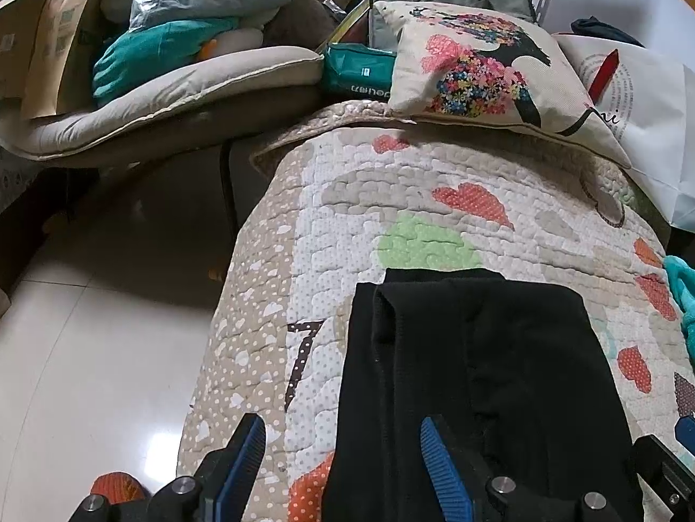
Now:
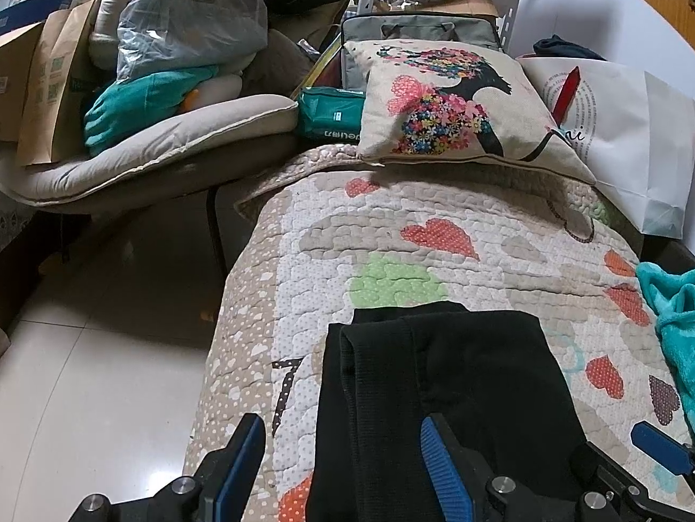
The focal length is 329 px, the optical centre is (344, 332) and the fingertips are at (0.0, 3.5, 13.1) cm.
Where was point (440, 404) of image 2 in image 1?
[488, 385]
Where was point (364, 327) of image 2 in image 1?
[405, 288]
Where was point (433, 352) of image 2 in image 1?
[482, 323]
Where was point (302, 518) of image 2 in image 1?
[316, 509]
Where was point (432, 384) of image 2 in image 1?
[480, 361]
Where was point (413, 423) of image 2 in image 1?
[456, 405]
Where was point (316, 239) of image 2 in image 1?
[341, 193]
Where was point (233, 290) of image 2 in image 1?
[245, 245]
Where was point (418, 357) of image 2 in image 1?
[467, 328]
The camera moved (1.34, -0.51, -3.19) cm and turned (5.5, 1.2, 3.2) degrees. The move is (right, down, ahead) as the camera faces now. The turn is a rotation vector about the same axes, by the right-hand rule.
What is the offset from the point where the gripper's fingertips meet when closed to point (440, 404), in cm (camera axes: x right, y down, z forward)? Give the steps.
Same point in image 1: (488, 385)
Lens distortion: too large to triangulate
Estimated depth ≈ 17.0 cm
Right of the camera ≈ 5.2 cm
Down from the camera ≈ 3.9 cm
Offset = (right, down, depth) − fingertips = (5.2, 3.9, 17.0) − (0.0, 3.5, 13.1) = (5.2, 0.4, 3.9) cm
Between the fingers? no
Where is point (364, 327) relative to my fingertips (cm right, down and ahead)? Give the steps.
Same point in image 1: (405, 288)
Lens distortion: small
Without the rotation = (405, 288) rotated by (-5.5, -1.2, -3.2) degrees = (396, 317)
Disparity in x = 396 − 364 = 32 px
Pixels from centre = 396 − 344 = 52 px
Depth = (focal length × move right − pixels from centre × move ahead) ÷ disparity = (329 × 1.34 − 52 × (-3.19)) ÷ 32 = (440.86 − (-165.88)) ÷ 32 = 606.74 ÷ 32 = 19.0 cm
Right of the camera = (x − centre x) × depth ÷ focal length = (364 − 344) × 19.0 ÷ 329 = 1.2 cm
Down from the camera = (y − centre y) × depth ÷ focal length = (327 − 332) × 19.0 ÷ 329 = -0.3 cm
Offset = (right, down, depth) − fingertips = (1.2, -0.3, 19.0) − (0.0, 3.5, 13.1) = (1.2, -3.8, 5.9) cm
Between the fingers? no
